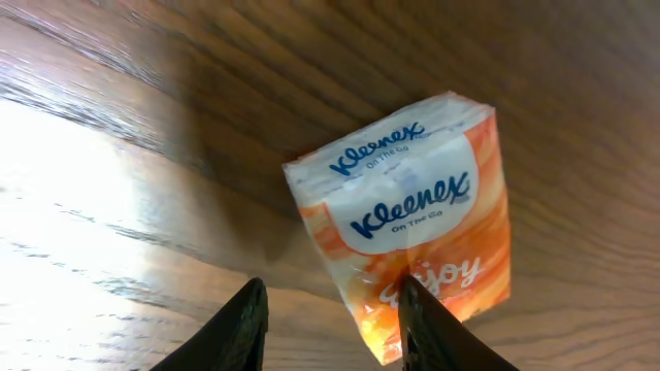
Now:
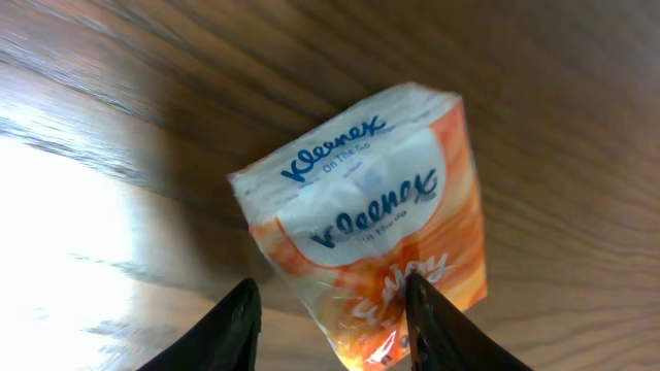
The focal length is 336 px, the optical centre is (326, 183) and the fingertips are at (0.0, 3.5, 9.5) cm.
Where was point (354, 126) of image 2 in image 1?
[396, 130]
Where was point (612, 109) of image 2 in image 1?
[627, 119]
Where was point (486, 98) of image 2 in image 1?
[514, 106]
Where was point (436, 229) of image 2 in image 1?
[468, 229]
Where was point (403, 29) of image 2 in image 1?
[445, 43]
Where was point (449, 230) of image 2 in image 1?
[480, 231]
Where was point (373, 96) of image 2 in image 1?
[415, 104]
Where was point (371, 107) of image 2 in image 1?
[413, 114]
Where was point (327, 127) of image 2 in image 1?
[372, 129]
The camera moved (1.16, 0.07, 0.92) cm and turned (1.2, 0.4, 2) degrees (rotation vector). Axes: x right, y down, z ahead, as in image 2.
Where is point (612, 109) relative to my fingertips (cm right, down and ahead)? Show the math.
Match in image 1: (627, 119)
Lens distortion: small
With the camera's turn undone = (627, 119) rotated by (-1.2, -0.4, -2) degrees = (619, 116)
Disparity in x = 619 - 612 = 7 px, too small to triangulate
Depth ~ 12.9 cm
Right of the camera = (x - centre x) * depth / focal length = (612 - 326) * 12.9 / 336 = 11.0 cm
Down from the camera = (y - centre y) * depth / focal length = (109 - 183) * 12.9 / 336 = -2.8 cm
Offset = (right, down, depth) - fingertips = (11.0, -2.8, 12.9) - (0.0, 3.5, 9.5) = (11.0, -6.3, 3.4) cm
Between the fingers? no
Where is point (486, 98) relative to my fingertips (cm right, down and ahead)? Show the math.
Match in image 1: (514, 106)
Lens distortion: small
With the camera's turn undone = (514, 106) rotated by (-1.2, -0.4, -2) degrees = (507, 107)
Disparity in x = 507 - 486 = 21 px
Pixels from centre = 507 - 326 = 181 px
Depth = (focal length * move right - pixels from centre * move ahead) / disparity = (336 * 1.16 - 181 * 0.92) / 21 = (389.76 - 166.52) / 21 = 223.24 / 21 = 10.6 cm
Right of the camera = (x - centre x) * depth / focal length = (486 - 326) * 10.6 / 336 = 5.0 cm
Down from the camera = (y - centre y) * depth / focal length = (98 - 183) * 10.6 / 336 = -2.7 cm
Offset = (right, down, depth) - fingertips = (5.0, -2.7, 10.6) - (0.0, 3.5, 9.5) = (5.0, -6.2, 1.1) cm
Between the fingers? no
